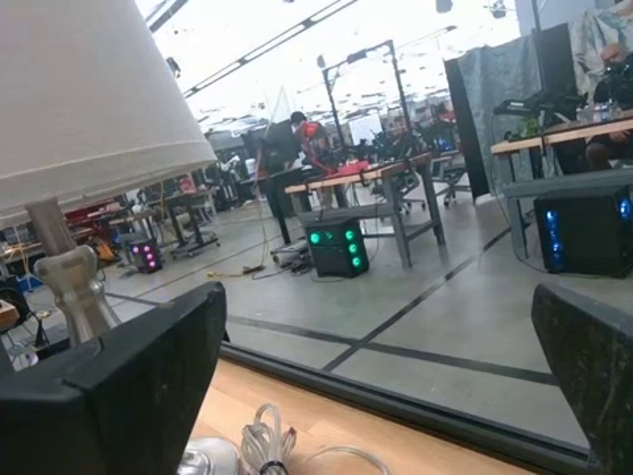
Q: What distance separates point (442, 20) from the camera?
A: 4.54 m
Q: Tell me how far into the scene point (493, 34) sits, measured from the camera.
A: 4.36 m
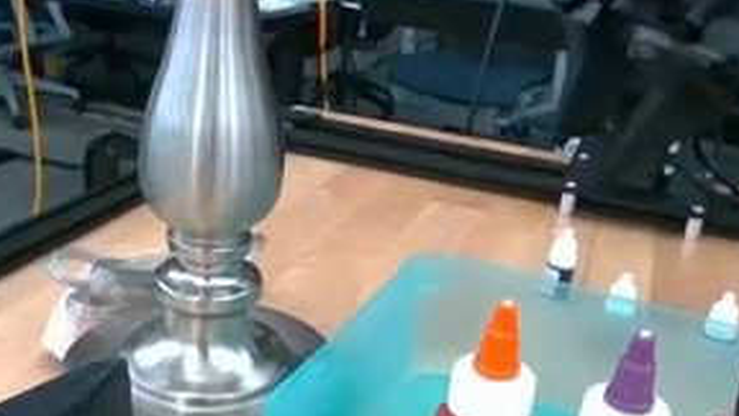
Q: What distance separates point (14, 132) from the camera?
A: 3.26 m
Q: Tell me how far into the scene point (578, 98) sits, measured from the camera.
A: 0.50 m
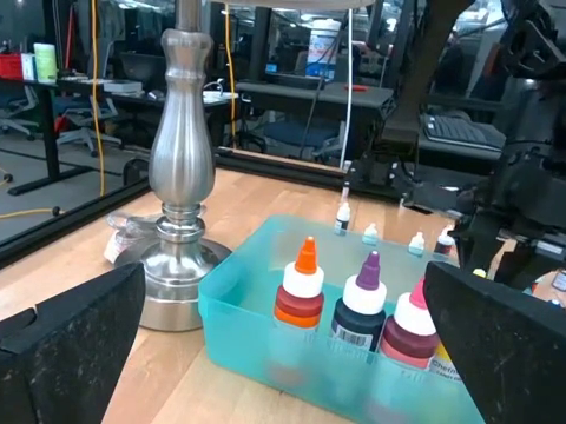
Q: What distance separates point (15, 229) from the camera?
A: 1.96 m
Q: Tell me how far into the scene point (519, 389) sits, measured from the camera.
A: 0.08 m
